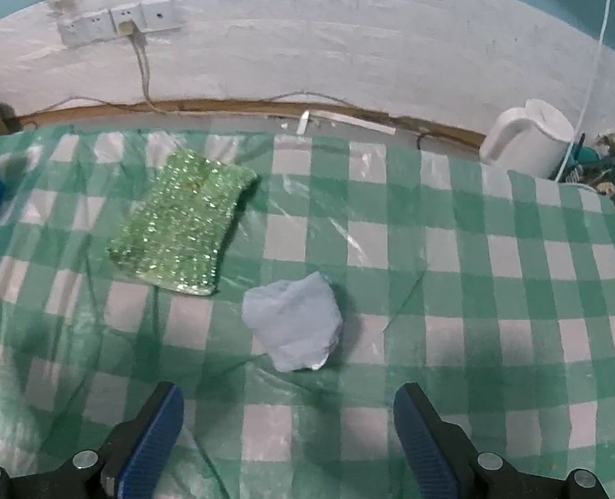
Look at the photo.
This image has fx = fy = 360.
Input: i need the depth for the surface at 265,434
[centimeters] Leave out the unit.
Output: 19.4
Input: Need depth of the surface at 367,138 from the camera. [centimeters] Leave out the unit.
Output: 82.6
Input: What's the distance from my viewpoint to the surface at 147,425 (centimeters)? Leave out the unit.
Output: 7.8
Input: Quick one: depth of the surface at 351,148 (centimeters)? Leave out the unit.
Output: 28.1
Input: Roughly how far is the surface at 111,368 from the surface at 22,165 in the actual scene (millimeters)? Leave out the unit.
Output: 255
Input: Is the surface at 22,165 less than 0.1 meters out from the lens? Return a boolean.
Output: False
